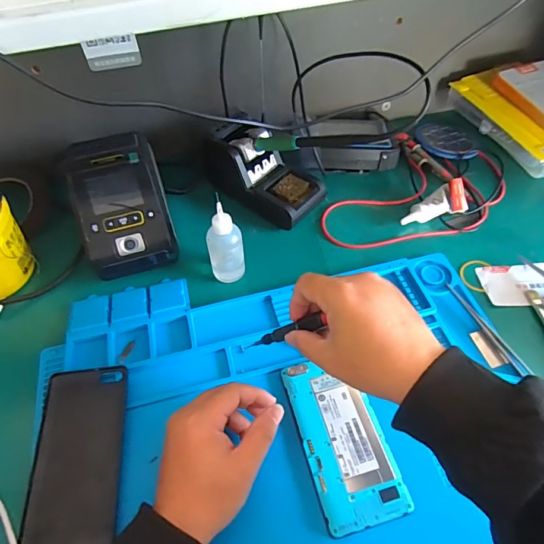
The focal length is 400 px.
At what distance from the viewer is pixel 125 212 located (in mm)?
422

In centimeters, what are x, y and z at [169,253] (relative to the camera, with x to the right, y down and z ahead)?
(-11.1, -2.0, 43.9)

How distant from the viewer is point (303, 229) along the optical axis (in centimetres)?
50.0

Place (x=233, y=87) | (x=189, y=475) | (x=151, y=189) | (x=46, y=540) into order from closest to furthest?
1. (x=189, y=475)
2. (x=46, y=540)
3. (x=151, y=189)
4. (x=233, y=87)

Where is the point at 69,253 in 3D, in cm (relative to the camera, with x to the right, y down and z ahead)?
(-25.8, -2.3, 51.2)

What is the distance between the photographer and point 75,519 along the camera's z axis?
1.030ft

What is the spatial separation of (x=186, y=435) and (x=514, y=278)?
38.8 cm

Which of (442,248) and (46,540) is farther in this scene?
(442,248)

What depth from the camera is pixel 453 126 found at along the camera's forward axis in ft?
2.034

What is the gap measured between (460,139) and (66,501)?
2.099ft

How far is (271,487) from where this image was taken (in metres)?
0.331

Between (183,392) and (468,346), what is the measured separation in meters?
0.285

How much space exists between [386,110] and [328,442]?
49.7cm

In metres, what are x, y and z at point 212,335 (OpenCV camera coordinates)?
(-0.061, 0.066, 0.415)

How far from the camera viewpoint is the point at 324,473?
33.1 cm

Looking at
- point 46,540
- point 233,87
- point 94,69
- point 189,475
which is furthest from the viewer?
point 233,87

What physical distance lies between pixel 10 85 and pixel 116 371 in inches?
13.51

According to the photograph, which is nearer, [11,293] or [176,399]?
[176,399]

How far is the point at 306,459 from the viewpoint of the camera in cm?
34.1

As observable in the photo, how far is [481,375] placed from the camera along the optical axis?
0.771ft

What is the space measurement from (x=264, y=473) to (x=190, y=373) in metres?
0.114

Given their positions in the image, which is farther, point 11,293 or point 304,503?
point 11,293

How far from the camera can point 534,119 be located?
51.7cm
